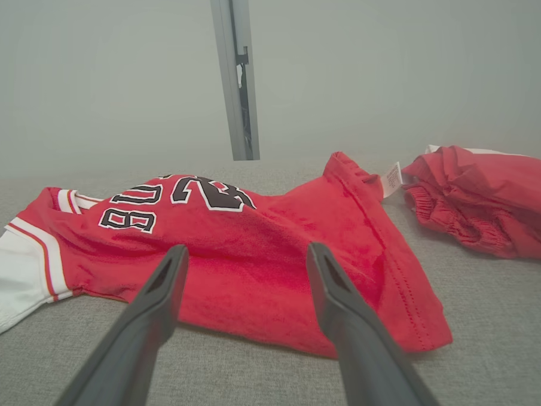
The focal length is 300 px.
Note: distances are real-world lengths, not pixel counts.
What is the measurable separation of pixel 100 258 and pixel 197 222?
96mm

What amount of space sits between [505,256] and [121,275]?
0.293 meters

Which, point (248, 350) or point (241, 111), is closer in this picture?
point (248, 350)

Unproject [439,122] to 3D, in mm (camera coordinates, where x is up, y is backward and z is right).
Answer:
(176, -702, 371)

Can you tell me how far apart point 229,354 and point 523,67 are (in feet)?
2.576

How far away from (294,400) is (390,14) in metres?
0.682

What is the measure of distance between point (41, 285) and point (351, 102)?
2.177 feet

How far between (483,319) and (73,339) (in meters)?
0.275

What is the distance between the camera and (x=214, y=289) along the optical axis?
0.193m

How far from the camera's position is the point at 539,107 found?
669mm

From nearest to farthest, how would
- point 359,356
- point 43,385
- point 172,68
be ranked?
1. point 359,356
2. point 43,385
3. point 172,68

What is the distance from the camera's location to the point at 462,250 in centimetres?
24.8

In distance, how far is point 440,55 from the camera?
25.00 inches

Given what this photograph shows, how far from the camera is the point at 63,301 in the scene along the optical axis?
0.700 feet

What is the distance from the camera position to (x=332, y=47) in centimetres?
64.2

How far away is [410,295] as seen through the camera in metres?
0.171

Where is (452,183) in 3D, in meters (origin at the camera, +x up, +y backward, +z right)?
(0.015, -0.244, 0.141)

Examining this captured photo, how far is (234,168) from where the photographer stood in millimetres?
431

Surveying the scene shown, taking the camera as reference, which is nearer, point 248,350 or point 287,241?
point 248,350

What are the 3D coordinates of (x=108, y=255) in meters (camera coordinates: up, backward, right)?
(-0.044, -0.241, -0.140)

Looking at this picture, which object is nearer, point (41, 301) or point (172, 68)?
point (41, 301)

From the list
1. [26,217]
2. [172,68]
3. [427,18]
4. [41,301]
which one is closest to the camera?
[41,301]

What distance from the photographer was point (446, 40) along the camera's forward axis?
62.1 centimetres
